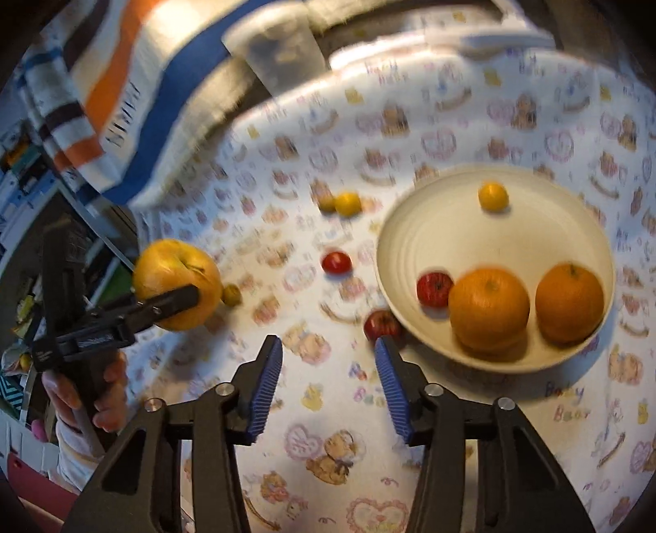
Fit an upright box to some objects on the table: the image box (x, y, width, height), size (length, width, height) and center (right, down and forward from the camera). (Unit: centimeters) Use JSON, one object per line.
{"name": "red cherry tomato", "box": [321, 251, 31, 24], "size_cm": [2.4, 1.5, 1.8], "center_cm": [0.9, 0.0, 21.8]}

